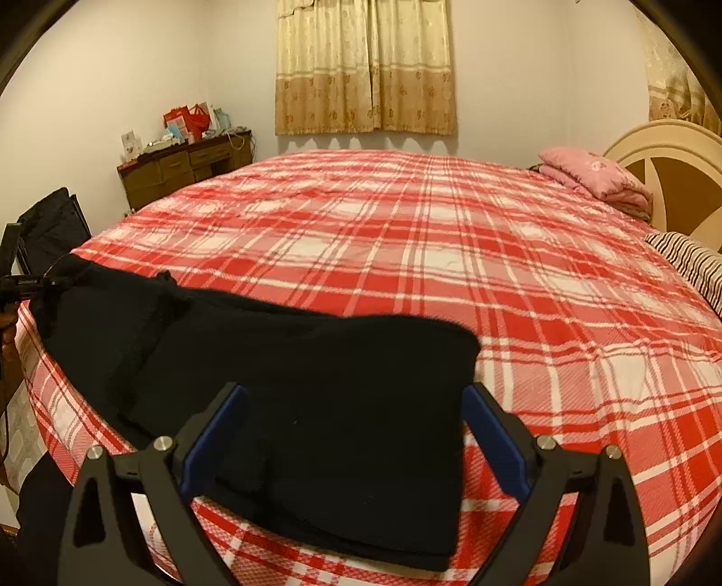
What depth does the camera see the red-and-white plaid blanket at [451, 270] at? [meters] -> 0.280 meters.
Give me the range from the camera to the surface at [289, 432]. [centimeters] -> 12.9 centimeters.
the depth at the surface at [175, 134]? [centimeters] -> 158.2 centimeters.
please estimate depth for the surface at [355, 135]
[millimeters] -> 1988 millimeters.
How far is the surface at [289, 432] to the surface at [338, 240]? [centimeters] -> 26.8 centimeters.
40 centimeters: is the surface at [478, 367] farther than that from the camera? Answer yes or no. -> No.
